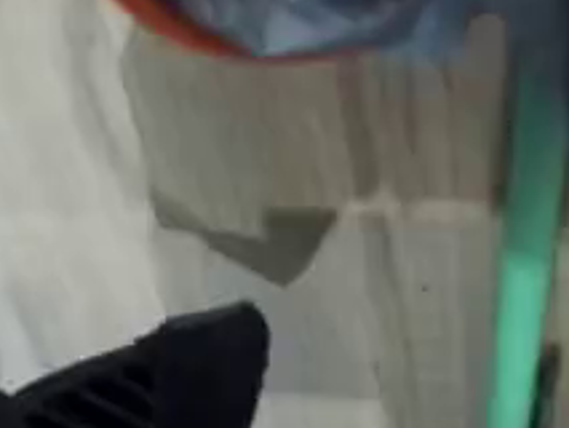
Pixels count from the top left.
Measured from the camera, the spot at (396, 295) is 21 cm away.
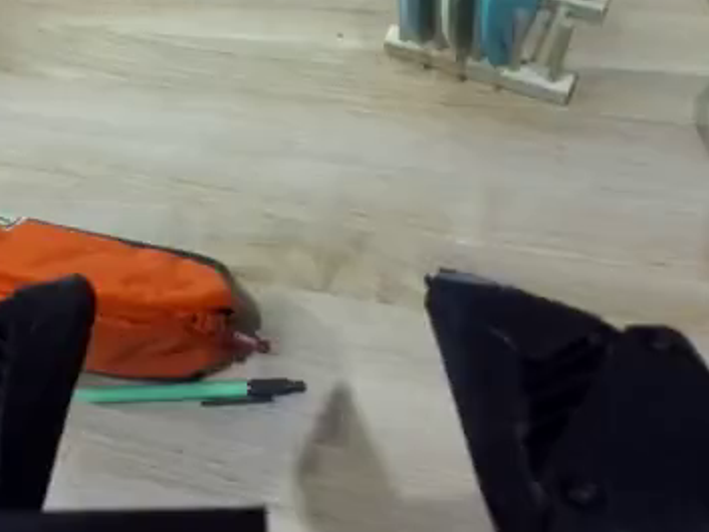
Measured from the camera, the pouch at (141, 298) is 39 cm away.
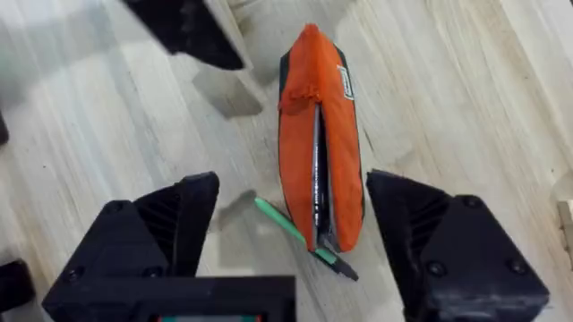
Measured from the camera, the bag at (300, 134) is 31 cm away.
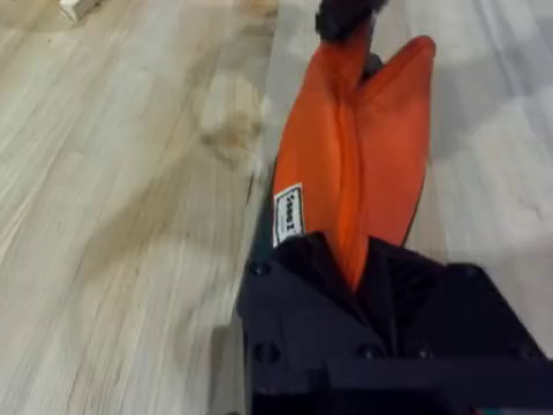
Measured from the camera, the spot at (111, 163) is 29 cm away.
